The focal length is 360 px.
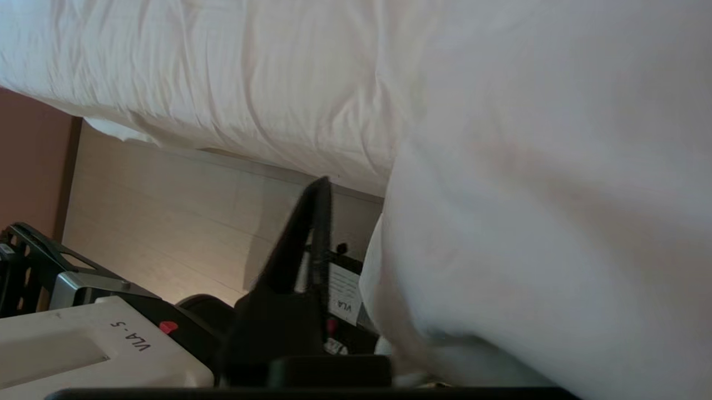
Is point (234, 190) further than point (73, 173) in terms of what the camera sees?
No

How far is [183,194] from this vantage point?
140.9cm

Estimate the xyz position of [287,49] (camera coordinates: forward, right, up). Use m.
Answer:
(0.375, -0.073, 0.160)

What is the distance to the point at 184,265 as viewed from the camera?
1.40 m

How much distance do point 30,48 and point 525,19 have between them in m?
0.95

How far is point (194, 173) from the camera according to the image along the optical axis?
1.37 metres

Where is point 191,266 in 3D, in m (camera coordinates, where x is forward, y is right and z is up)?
(1.381, -0.644, -0.256)

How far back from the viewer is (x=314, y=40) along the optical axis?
0.36 m

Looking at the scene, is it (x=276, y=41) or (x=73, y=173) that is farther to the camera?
(x=73, y=173)

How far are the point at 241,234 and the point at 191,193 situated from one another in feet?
1.05

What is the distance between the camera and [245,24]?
41.0 cm

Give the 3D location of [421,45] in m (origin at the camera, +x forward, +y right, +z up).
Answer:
(0.306, 0.056, 0.133)

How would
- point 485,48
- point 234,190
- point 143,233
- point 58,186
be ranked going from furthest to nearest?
point 58,186 > point 143,233 > point 234,190 > point 485,48

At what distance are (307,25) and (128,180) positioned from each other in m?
1.63

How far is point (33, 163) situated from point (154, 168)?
86.2 centimetres

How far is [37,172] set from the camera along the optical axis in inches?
72.91

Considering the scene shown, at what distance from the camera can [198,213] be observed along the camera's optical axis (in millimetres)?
1356

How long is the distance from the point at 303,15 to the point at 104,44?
418 mm

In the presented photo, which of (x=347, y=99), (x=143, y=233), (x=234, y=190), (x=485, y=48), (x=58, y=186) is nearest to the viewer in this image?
(x=485, y=48)

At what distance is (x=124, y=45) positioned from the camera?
1.789ft

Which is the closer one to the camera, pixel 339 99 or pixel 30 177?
pixel 339 99

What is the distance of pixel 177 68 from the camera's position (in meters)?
0.49

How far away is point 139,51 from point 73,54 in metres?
0.22
